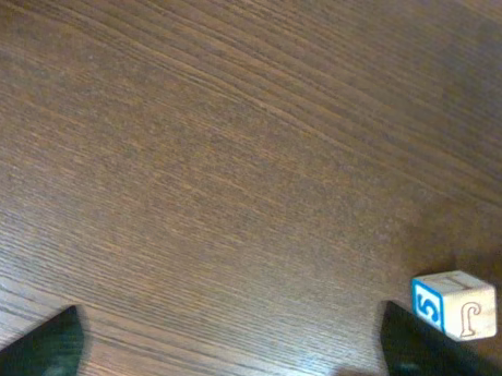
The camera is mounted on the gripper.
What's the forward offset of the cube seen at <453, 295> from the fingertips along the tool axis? roughly 7.9cm
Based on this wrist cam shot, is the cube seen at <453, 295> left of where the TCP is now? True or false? false
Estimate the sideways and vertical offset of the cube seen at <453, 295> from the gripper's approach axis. 12.1cm right and 6.1cm down
